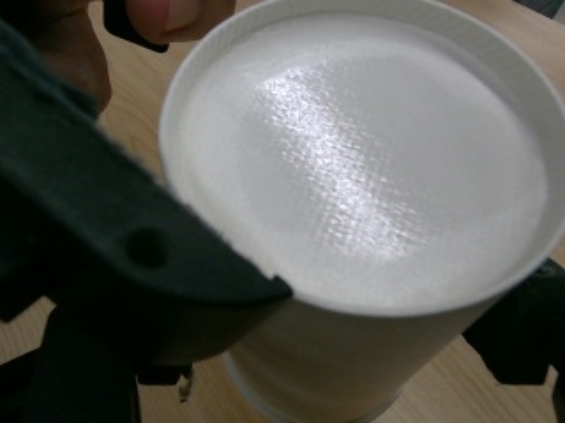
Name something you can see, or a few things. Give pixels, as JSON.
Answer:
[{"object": "cup", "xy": [364, 159]}]

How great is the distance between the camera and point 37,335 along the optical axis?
169 mm

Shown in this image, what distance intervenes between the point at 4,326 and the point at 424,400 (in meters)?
0.185

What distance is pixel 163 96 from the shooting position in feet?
0.920

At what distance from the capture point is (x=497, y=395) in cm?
16.5

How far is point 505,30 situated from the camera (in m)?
0.397

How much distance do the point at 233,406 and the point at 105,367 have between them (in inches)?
4.49

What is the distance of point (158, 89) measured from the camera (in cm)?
28.5

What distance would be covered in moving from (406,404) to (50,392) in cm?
14.8

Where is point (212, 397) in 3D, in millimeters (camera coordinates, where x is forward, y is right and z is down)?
(158, -28, 76)

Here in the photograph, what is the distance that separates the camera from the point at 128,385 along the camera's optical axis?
55 mm

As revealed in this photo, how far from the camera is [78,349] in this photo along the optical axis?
59 mm

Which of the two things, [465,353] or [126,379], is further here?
[465,353]

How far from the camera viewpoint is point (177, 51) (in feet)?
1.041

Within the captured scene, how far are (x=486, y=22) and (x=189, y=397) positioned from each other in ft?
1.501

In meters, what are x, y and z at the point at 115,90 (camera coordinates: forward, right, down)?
(0.280, -0.120, -0.087)
